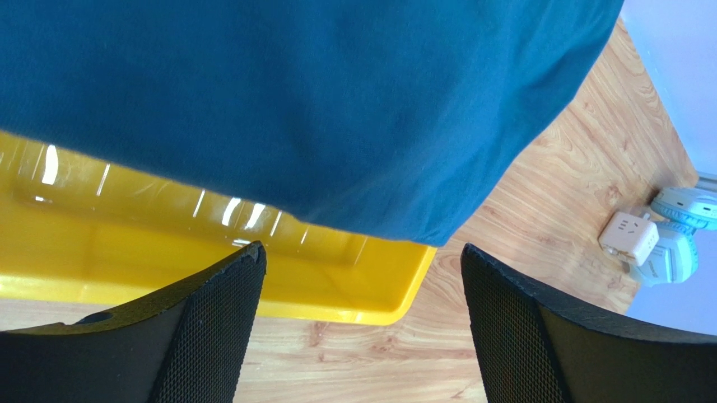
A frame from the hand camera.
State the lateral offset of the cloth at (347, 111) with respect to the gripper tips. left by 5 millimeters
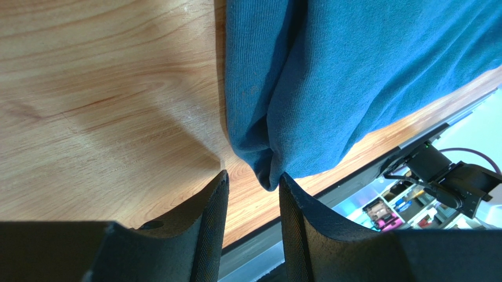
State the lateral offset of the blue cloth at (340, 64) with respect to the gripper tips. right by 40 millimeters
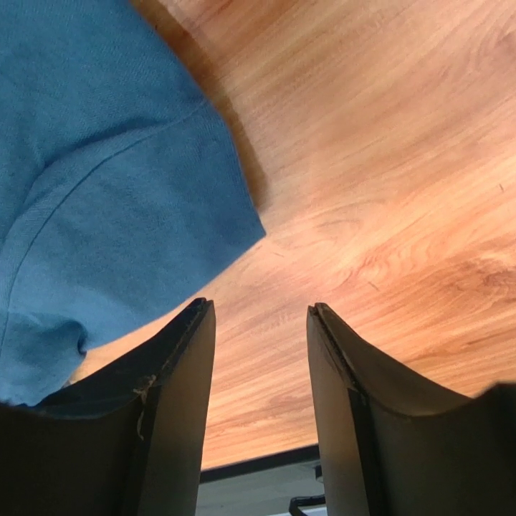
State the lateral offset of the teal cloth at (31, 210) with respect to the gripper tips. left by 74 millimeters
